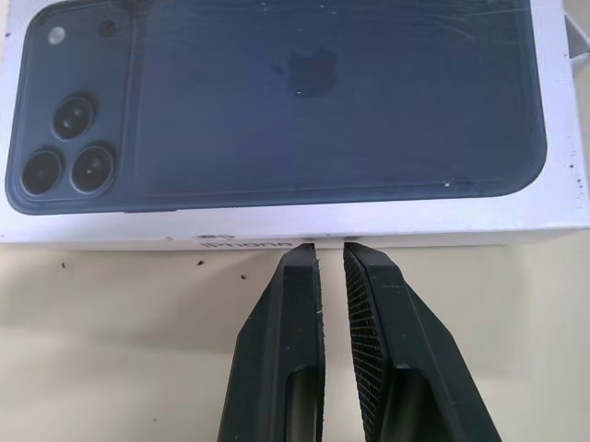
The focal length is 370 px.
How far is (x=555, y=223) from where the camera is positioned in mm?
88

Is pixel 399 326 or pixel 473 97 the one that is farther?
pixel 473 97

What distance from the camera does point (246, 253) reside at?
0.131 meters

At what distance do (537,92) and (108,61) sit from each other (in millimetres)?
125

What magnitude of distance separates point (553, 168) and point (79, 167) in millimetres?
134

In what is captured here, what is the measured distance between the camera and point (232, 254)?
132 millimetres

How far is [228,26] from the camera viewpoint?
0.356ft

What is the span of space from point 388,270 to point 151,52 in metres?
0.097

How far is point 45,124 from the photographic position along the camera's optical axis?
115mm

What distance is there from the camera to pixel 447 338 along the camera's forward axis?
0.211 feet

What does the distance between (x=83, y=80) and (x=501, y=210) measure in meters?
0.129

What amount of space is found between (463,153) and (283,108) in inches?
1.94

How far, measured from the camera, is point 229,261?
0.432ft

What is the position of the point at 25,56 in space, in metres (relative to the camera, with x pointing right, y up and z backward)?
(-0.090, 0.056, -0.119)

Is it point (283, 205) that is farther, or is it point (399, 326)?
point (283, 205)

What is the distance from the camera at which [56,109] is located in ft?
0.379

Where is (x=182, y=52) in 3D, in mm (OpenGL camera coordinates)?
(-35, 52, -110)

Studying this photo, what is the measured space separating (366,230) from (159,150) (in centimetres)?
6.4

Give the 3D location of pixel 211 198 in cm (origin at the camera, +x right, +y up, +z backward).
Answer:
(-2.3, 0.7, -10.0)

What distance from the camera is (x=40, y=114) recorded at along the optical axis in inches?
4.57
